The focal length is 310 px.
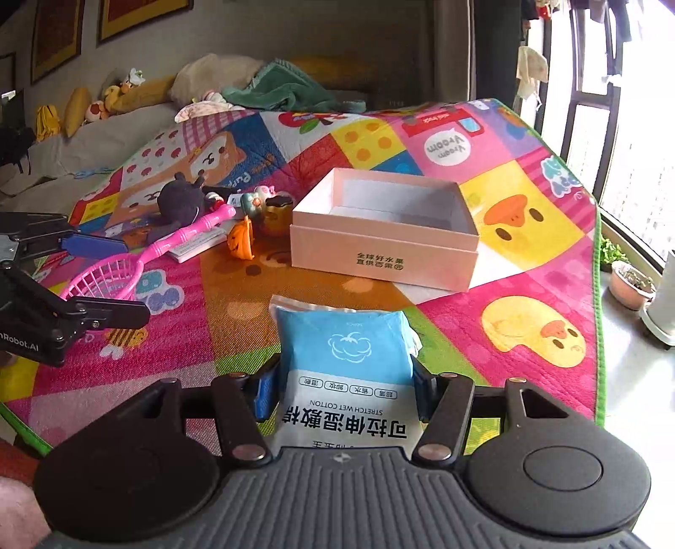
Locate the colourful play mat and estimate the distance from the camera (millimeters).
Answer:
(527, 270), 382 millimeters

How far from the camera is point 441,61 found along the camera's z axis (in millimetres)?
668

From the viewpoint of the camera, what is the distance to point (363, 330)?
125 mm

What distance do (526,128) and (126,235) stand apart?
2.594ft

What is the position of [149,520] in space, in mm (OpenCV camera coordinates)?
(-31, 38, 32)

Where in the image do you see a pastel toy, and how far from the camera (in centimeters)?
(253,203), 43.2 centimeters

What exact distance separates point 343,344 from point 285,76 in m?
1.13

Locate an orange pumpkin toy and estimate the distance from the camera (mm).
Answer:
(241, 243), 351 mm

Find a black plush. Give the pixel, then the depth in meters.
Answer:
(182, 203), 0.417 meters

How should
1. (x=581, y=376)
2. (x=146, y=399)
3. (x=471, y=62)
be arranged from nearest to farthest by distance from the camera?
(x=146, y=399) → (x=581, y=376) → (x=471, y=62)

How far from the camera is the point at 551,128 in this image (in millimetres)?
2475

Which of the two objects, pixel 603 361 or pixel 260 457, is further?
pixel 603 361

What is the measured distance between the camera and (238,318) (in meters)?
0.28

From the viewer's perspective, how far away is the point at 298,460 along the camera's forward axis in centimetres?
5.4

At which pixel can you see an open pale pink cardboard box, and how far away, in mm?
(380, 245), 316 mm

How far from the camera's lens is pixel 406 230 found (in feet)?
0.99

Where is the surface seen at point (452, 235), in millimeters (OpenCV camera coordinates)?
(110, -49, 294)

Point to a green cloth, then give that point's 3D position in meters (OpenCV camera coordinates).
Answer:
(287, 89), at (-0.183, -0.662, 0.906)

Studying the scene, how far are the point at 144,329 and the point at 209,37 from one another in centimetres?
145.8

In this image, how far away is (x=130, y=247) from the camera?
1.263 feet

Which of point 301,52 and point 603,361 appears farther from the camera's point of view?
point 301,52

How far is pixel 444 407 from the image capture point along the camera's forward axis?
7.5 cm

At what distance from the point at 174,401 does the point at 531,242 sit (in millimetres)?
515
